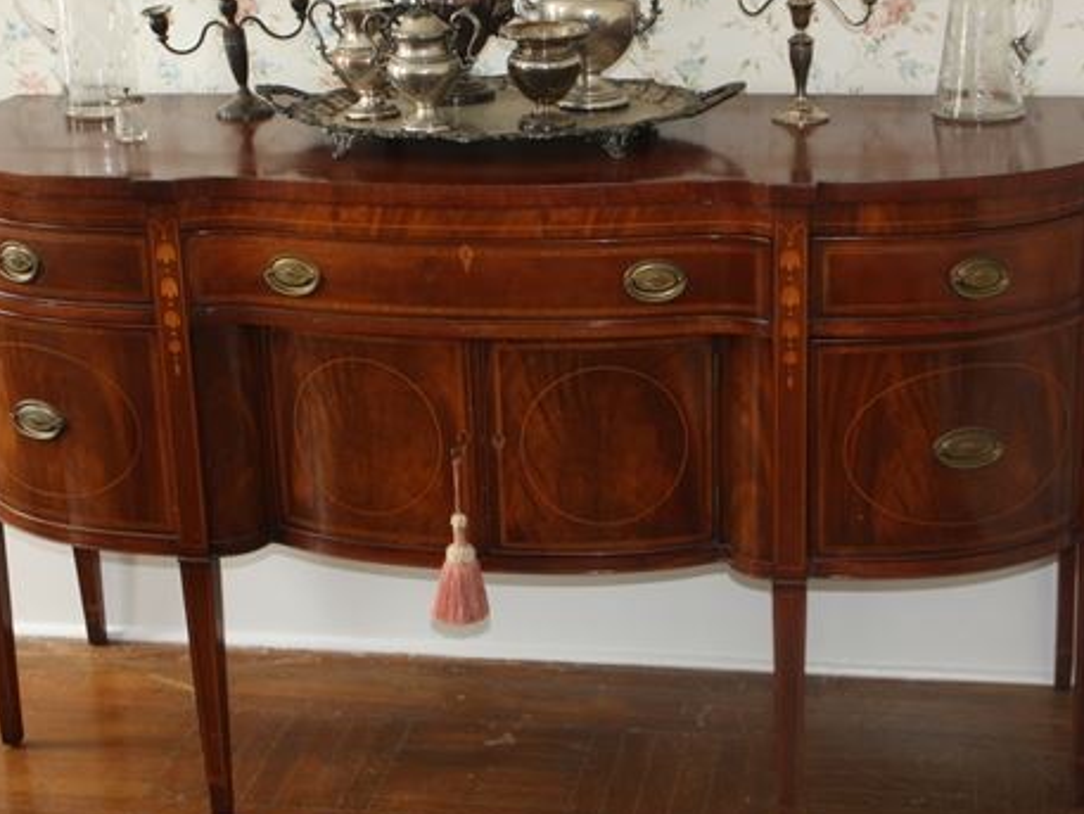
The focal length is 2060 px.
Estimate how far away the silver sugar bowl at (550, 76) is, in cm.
265.0
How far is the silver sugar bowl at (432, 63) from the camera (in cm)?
267.0
